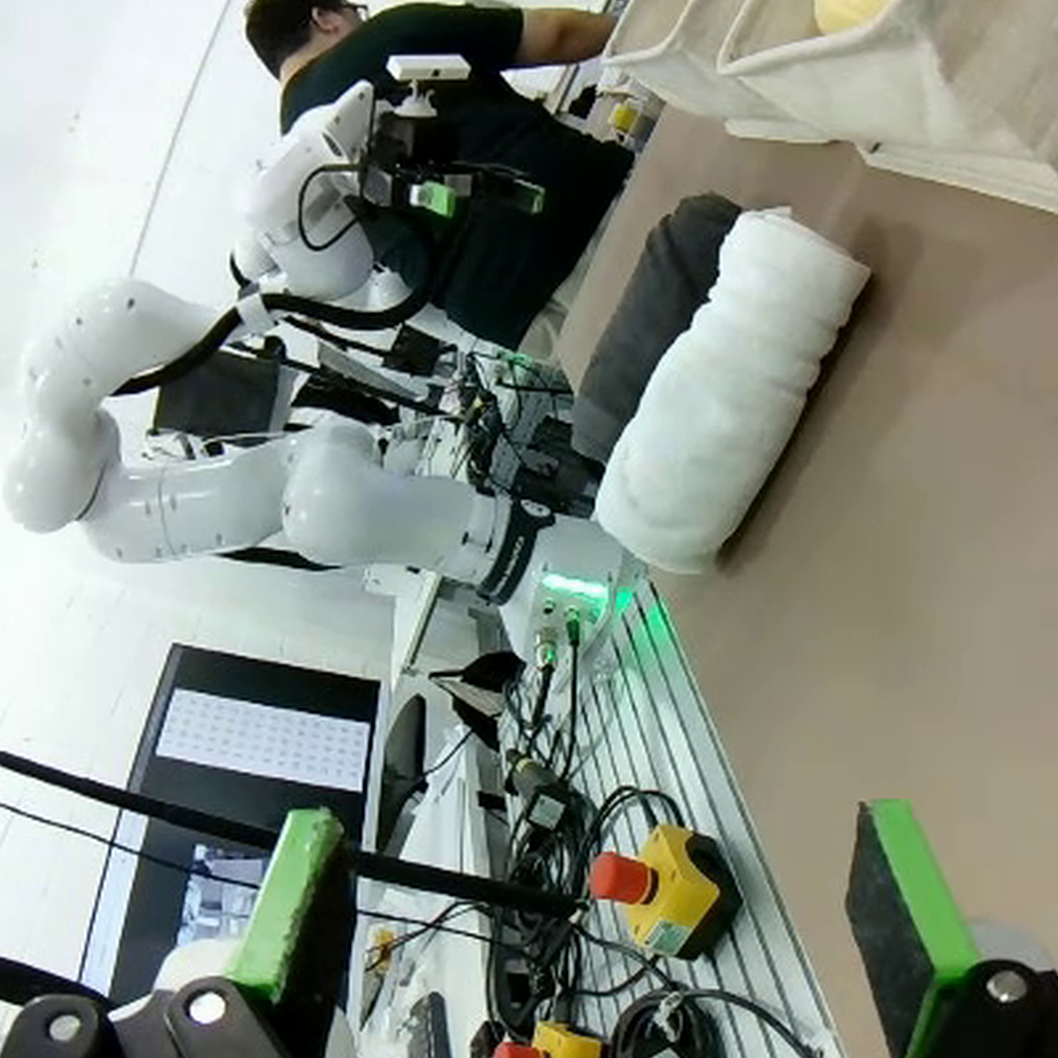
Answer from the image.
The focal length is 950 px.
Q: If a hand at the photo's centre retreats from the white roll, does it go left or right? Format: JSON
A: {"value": "left"}
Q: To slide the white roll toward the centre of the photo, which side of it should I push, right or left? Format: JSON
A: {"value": "right"}
